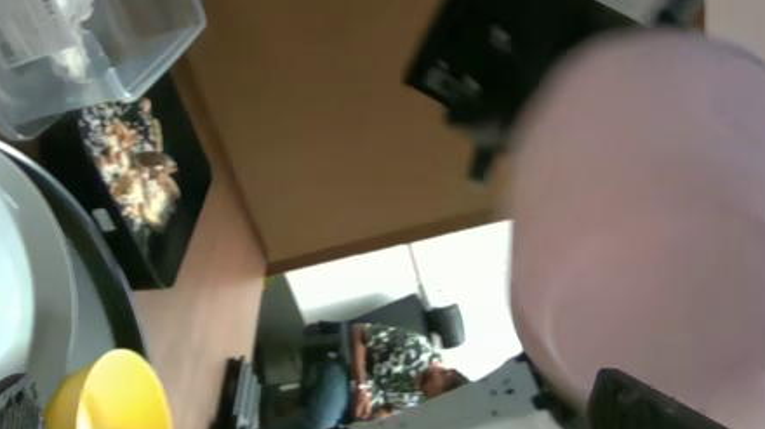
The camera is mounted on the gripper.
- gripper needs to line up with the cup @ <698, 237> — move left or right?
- right
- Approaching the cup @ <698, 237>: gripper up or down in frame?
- up
